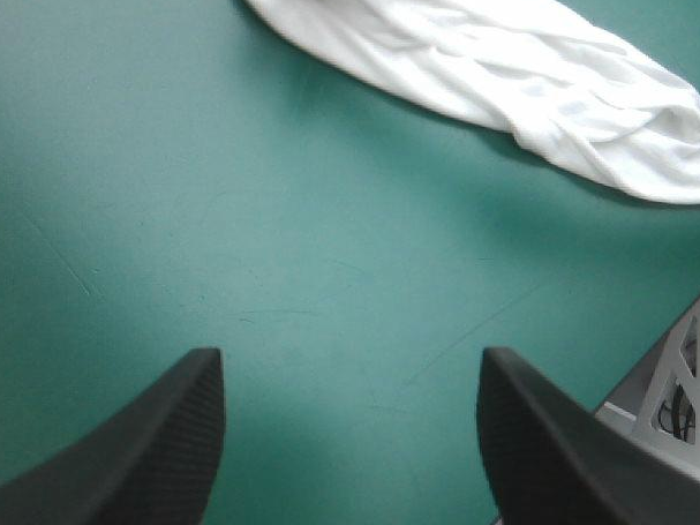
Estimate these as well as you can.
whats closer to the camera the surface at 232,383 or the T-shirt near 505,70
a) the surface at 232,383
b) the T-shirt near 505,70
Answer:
a) the surface at 232,383
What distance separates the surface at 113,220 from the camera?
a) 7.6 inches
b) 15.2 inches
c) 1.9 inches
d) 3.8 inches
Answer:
b) 15.2 inches
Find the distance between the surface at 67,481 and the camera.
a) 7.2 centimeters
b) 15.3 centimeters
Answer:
a) 7.2 centimeters
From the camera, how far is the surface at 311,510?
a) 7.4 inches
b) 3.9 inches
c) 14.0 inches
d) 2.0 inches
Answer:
c) 14.0 inches
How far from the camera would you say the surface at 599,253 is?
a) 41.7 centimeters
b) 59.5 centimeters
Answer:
a) 41.7 centimeters
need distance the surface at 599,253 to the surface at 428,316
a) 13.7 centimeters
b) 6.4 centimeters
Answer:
a) 13.7 centimeters
